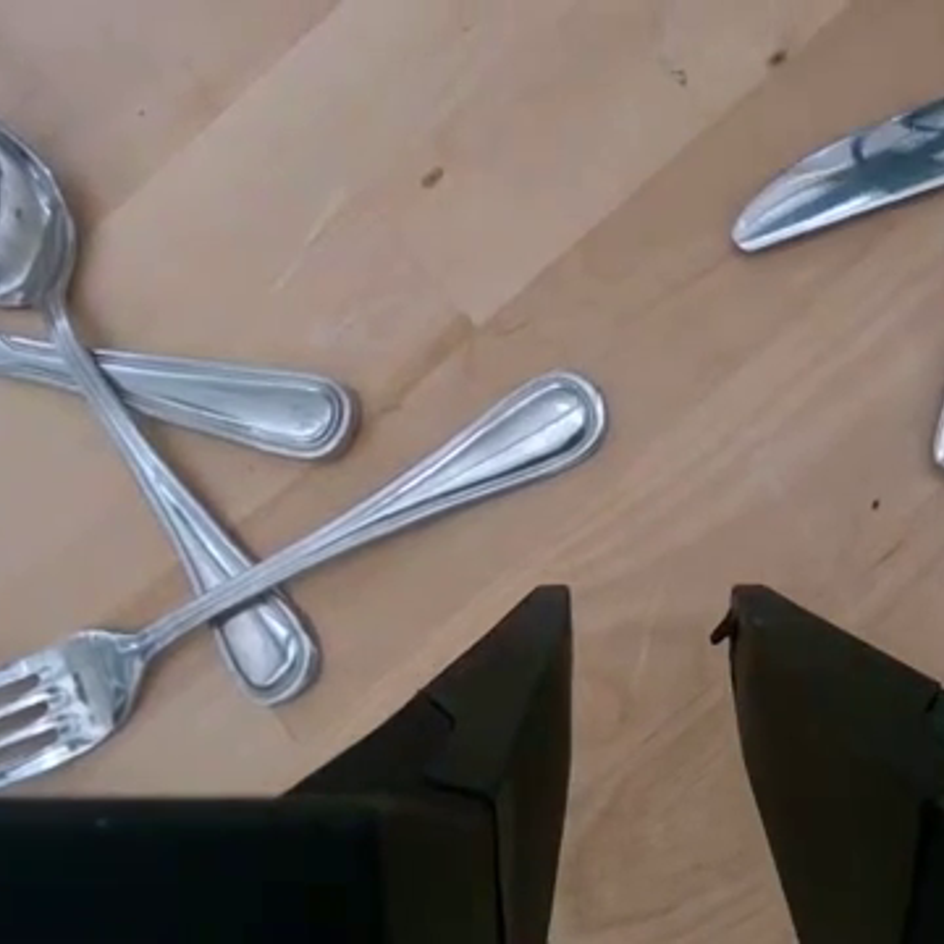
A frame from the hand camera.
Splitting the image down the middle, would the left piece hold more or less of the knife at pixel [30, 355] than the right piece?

More.

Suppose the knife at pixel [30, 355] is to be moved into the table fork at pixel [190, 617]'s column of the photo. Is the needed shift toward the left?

No.

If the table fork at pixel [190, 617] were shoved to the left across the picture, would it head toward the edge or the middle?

The edge.

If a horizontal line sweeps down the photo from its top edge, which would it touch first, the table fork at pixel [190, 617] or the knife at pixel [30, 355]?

The knife.

